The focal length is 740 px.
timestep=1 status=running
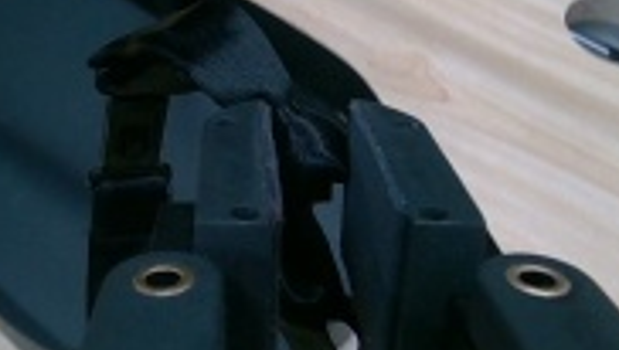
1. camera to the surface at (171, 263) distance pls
7.4 centimetres
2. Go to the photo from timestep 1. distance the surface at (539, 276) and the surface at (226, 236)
3.1 centimetres
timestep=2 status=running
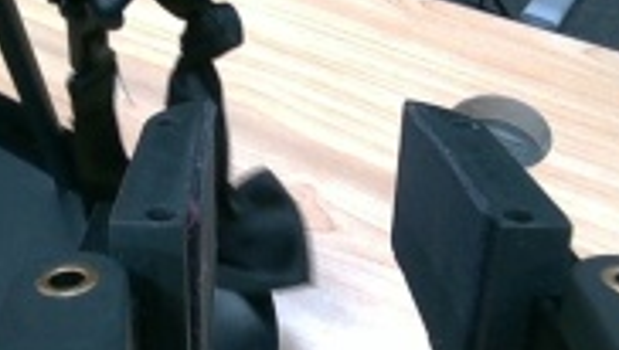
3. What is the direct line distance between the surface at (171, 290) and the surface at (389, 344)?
22.9 centimetres
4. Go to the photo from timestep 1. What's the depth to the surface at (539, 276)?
7.6 centimetres
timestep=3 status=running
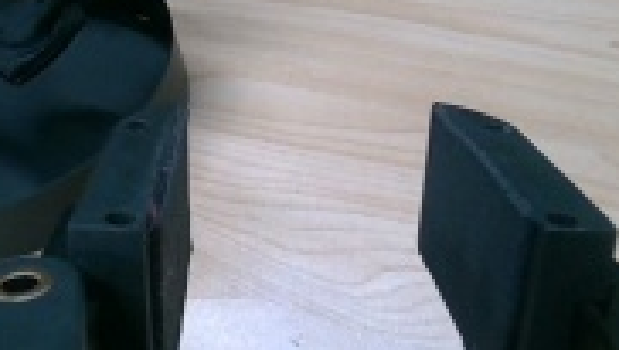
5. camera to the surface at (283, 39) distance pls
33.1 centimetres
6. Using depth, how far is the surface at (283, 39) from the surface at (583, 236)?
26.6 centimetres
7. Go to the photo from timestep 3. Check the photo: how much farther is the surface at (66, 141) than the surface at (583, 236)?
22.1 centimetres
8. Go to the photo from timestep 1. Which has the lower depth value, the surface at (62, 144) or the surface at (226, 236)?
The surface at (226, 236)
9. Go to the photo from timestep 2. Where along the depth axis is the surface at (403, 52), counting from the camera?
40.4 centimetres
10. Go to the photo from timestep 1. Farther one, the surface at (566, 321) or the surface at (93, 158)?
The surface at (93, 158)
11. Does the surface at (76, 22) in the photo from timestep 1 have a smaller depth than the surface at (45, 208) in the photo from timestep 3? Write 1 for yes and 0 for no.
0
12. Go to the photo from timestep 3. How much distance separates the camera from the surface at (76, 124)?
30.3 centimetres
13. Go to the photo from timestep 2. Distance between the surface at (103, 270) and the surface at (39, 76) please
23.3 centimetres
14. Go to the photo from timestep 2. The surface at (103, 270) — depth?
7.3 centimetres
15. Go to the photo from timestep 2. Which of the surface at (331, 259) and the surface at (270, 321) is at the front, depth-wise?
The surface at (270, 321)
